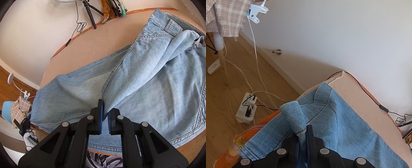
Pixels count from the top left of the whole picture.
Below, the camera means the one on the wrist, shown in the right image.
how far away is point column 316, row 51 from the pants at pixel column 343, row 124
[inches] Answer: 21.9 inches
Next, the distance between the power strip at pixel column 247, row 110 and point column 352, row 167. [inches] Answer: 17.7 inches
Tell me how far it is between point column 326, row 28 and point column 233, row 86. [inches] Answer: 23.8 inches
